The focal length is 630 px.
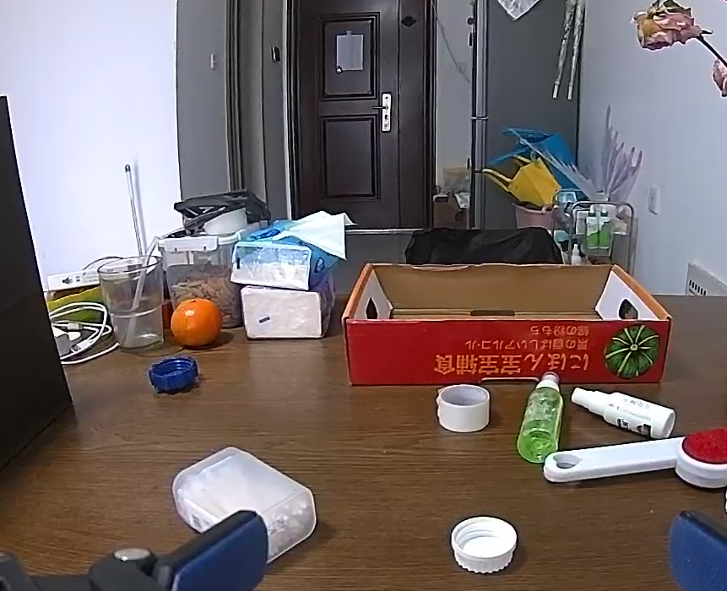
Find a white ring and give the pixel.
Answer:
(463, 405)

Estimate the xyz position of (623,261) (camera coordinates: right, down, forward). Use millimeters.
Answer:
(1001, -147, 2308)

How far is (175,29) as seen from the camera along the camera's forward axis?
276.8 centimetres

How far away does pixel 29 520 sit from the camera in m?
0.431

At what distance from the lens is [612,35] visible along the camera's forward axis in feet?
8.170

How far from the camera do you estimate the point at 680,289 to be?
5.947 ft

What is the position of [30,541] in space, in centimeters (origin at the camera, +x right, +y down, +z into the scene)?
(-26.1, 17.5, 40.6)

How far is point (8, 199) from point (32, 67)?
291.0 cm

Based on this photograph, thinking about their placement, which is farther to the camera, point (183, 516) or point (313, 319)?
point (313, 319)

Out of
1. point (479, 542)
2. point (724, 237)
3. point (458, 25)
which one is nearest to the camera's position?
point (479, 542)

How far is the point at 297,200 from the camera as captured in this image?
204.63 inches

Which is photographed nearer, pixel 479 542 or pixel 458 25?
pixel 479 542

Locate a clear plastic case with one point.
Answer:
(242, 503)

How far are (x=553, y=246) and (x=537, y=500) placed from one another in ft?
5.045

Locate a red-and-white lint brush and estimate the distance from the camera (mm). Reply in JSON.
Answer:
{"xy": [694, 455], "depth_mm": 420}

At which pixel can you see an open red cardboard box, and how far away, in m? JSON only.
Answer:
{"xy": [506, 338], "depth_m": 0.605}

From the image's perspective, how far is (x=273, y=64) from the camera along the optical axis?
456.7 centimetres

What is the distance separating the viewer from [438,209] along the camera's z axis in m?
4.899

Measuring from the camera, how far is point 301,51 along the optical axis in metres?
4.858

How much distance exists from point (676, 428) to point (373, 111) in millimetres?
4727

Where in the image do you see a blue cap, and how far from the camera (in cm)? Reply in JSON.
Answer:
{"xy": [172, 375], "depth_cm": 64.3}

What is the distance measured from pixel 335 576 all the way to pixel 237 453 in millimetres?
118

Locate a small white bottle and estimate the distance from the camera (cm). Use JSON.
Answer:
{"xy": [624, 410], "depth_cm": 50.9}
